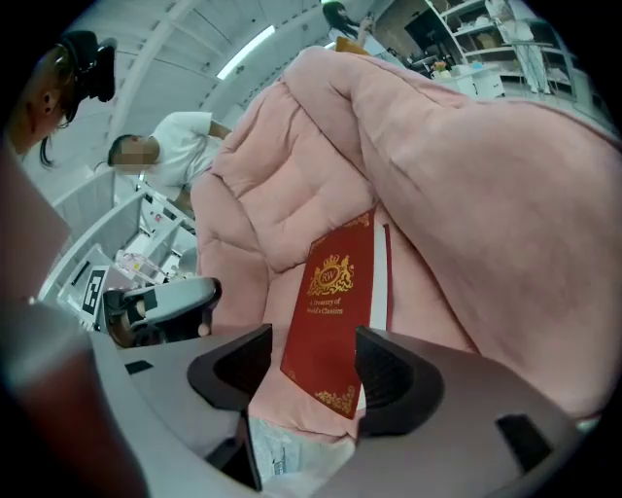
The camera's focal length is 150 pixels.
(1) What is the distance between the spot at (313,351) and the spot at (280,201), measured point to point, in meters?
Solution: Around 0.372 meters
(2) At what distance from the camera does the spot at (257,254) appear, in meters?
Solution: Around 0.440 meters
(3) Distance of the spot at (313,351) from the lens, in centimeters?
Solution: Around 17.9 centimeters
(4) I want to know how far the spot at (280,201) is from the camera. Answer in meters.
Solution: Around 0.405 meters
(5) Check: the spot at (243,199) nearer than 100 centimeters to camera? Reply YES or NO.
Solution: YES
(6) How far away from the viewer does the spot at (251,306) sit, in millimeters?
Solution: Around 332 millimeters
